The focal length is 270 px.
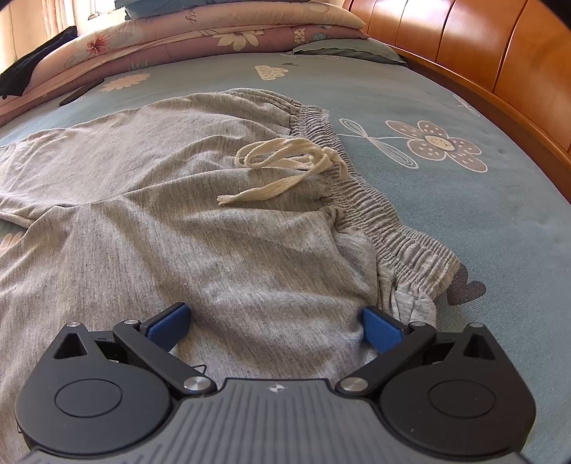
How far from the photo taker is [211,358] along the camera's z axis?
0.414ft

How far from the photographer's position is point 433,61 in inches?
22.83

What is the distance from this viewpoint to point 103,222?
18.1 cm

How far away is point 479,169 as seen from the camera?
270 millimetres

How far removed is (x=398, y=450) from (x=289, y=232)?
0.463 ft

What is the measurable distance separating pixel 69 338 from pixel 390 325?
0.123 m

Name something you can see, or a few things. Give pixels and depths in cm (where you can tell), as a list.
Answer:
- orange wooden headboard [500,64]
- cream drawstring [274,188]: 18.4 cm
- dark garment [21,74]

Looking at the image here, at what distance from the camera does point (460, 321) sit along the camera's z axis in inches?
5.68

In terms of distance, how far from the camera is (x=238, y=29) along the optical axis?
63.9 cm

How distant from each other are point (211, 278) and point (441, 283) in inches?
5.47

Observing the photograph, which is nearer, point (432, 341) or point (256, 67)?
point (432, 341)

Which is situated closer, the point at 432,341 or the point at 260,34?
the point at 432,341

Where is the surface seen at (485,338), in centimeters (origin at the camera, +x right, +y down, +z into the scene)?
(7.2, 3.2, 6.7)

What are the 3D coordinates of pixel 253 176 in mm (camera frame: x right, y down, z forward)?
(-18, -51, 193)

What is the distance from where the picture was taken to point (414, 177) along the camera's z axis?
0.800 ft

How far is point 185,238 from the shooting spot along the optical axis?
175 mm

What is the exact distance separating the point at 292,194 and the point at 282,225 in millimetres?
29

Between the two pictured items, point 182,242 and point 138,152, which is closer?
point 182,242
